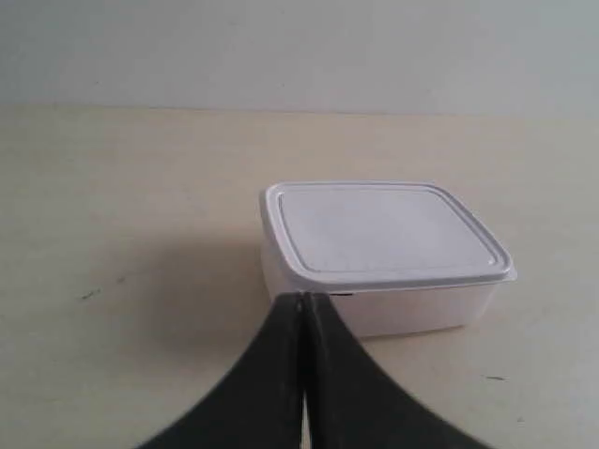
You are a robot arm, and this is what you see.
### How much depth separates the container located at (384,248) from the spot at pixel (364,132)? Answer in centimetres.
32.7 centimeters

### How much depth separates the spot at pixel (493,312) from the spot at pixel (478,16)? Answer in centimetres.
27.4 centimeters

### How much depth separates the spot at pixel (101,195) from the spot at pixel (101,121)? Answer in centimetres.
12.7 centimeters

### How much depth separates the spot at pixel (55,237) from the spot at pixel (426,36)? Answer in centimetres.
27.7 centimeters

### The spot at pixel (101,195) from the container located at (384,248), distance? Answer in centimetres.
28.5 centimeters

